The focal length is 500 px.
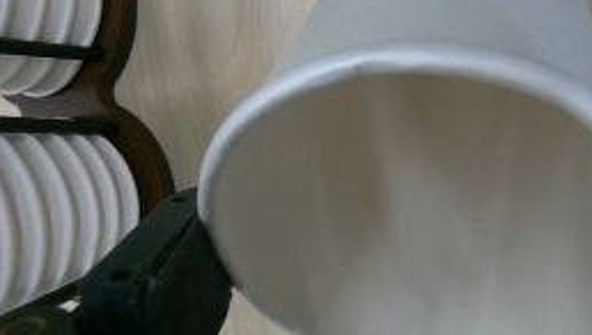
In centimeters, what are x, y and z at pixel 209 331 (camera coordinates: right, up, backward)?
(-1.4, -2.7, -8.5)

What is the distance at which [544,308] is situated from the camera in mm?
79

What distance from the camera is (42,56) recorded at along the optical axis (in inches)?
9.05

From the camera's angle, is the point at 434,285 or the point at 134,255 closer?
the point at 134,255

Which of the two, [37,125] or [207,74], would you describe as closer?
[37,125]

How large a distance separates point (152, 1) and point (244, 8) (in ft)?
0.17

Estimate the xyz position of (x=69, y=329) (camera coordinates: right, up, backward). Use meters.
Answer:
(-0.027, -0.020, -0.065)

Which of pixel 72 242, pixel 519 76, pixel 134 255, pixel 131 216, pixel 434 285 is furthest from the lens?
pixel 131 216

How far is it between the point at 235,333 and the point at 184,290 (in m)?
0.18

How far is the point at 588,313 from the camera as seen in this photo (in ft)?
0.23

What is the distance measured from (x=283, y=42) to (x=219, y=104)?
43mm

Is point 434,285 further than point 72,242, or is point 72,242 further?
point 72,242

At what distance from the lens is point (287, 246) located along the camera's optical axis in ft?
0.29

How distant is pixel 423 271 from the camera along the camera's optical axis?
0.09m

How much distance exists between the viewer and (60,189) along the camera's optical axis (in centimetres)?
21.3

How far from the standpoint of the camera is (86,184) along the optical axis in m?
0.23

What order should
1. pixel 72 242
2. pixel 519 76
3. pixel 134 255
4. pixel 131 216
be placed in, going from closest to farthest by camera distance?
1. pixel 519 76
2. pixel 134 255
3. pixel 72 242
4. pixel 131 216

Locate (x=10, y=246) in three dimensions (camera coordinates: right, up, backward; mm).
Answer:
(-101, -28, -192)

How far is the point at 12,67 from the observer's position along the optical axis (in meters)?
0.23

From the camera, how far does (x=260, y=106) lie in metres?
0.06

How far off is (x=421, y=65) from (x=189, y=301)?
0.05 m

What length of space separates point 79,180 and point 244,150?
17.4 cm
